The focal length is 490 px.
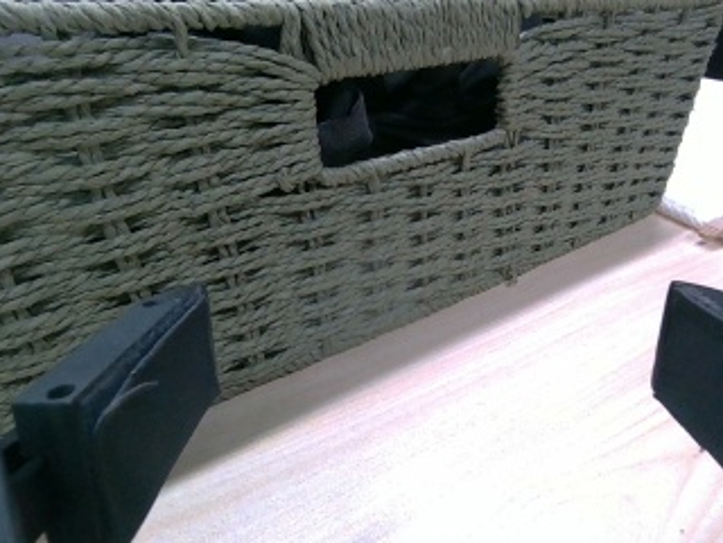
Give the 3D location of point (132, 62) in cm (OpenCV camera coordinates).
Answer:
(-5.6, -5.1, 12.3)

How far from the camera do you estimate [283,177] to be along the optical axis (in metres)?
0.157

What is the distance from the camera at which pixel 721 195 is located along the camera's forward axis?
12.28 inches

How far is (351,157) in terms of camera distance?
177mm

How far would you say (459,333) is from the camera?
0.681 feet

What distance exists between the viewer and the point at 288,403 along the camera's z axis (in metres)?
0.177

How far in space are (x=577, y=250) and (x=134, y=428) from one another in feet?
0.804

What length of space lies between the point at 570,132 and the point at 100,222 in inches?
7.74

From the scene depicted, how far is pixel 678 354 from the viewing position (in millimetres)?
84

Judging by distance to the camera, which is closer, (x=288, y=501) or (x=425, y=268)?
(x=288, y=501)

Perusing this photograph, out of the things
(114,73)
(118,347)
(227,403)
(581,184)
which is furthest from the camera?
(581,184)

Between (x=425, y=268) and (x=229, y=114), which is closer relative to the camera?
(x=229, y=114)

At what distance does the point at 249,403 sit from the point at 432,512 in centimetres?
7.3

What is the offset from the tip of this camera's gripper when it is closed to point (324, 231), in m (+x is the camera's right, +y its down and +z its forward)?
(-0.028, -0.022, 0.062)

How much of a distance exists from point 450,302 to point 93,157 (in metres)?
0.151

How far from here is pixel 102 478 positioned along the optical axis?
0.208 feet

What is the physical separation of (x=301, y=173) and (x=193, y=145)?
3.4 cm

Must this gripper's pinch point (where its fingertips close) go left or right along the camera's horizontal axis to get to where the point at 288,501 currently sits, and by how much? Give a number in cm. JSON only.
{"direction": "left", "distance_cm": 3.7}

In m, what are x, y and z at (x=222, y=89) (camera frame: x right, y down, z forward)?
(-0.038, -0.050, 0.136)

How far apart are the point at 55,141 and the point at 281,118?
0.058m

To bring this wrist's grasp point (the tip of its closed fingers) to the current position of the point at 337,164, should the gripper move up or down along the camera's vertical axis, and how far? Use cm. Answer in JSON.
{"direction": "up", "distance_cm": 4.5}

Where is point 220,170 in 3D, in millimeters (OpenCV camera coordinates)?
(-41, -30, 146)

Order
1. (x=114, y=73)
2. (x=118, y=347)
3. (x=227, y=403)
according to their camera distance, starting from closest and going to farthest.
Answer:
(x=118, y=347) < (x=114, y=73) < (x=227, y=403)

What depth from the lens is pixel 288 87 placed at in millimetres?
145

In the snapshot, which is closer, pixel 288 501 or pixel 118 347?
pixel 118 347

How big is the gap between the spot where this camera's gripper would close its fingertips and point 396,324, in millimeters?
98

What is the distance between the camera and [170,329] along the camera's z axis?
0.081m
